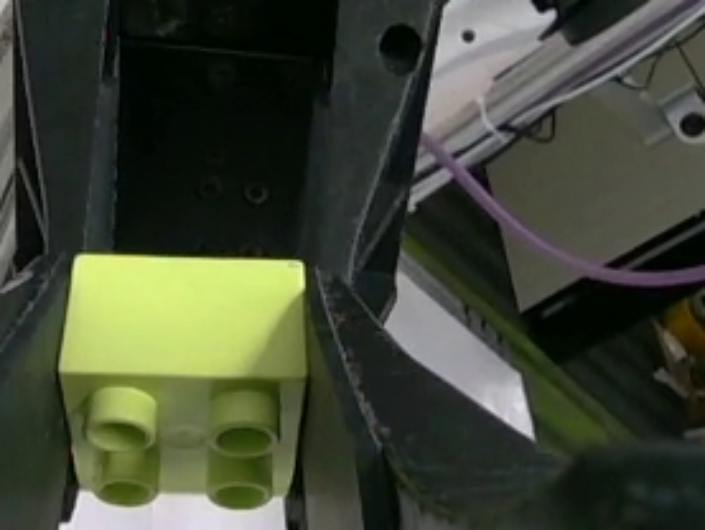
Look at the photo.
Prompt: 9 ft: is pixel (571, 207) farther than that from the camera? Reply YES or NO.
Response: YES

Prompt: Range to the pale green lego seen at (181, 352) in feet? Reply in plain English.
Response: Relative to the camera, the pale green lego seen at (181, 352) sits at a depth of 0.4 ft.

Prompt: Farther one, pixel (601, 291) or pixel (502, 480)? Reply in plain English.
Response: Between pixel (601, 291) and pixel (502, 480), the one lying at greater depth is pixel (601, 291).

